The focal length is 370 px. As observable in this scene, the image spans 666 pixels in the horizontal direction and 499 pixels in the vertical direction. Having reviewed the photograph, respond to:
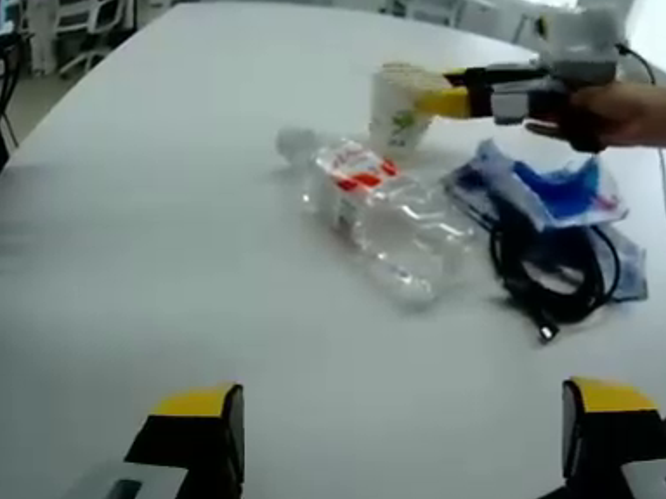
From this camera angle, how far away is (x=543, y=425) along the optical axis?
0.580 ft

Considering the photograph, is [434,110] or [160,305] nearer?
[160,305]

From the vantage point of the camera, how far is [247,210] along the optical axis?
0.28 meters

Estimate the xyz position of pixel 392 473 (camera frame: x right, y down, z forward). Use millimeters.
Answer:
(25, 113, 158)

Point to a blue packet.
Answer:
(547, 186)

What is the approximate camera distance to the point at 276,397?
18.2cm

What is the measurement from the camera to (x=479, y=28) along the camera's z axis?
2.85m

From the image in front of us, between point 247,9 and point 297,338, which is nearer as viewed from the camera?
point 297,338

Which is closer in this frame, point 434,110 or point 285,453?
point 285,453

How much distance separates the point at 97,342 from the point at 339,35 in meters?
0.72

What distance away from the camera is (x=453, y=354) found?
21.1cm

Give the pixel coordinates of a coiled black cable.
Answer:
(555, 272)

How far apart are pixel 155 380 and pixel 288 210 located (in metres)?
0.16

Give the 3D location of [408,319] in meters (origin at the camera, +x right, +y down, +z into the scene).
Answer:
(0.047, 0.045, 0.226)

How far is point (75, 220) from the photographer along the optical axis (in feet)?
0.81

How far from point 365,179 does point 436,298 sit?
9.3 centimetres

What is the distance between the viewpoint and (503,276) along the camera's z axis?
0.25 meters

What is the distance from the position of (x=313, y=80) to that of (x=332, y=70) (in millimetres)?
64

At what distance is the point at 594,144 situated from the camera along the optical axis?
0.914 feet
